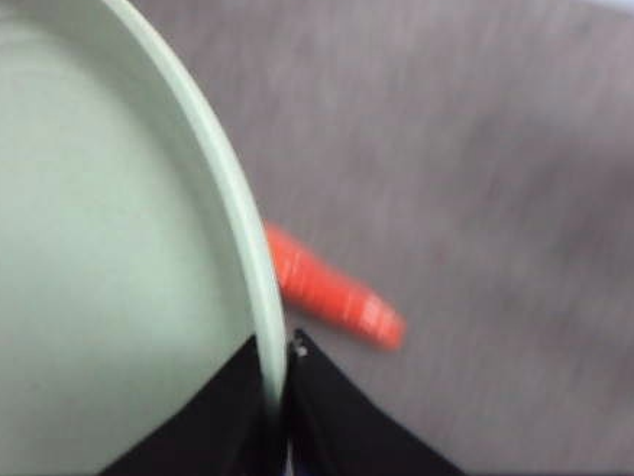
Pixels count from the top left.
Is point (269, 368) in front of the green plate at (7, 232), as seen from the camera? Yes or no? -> yes
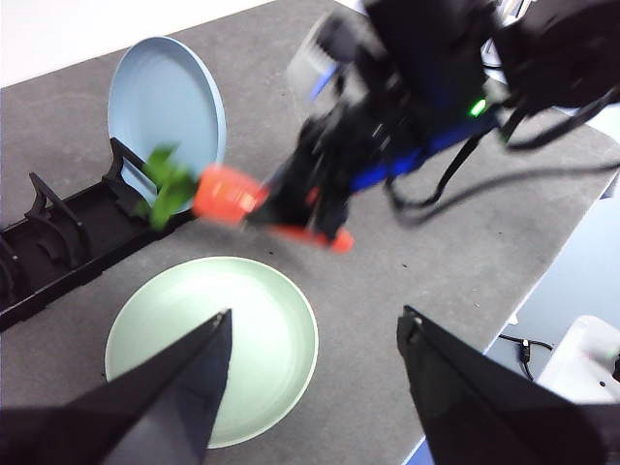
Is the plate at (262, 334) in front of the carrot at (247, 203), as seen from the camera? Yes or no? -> no
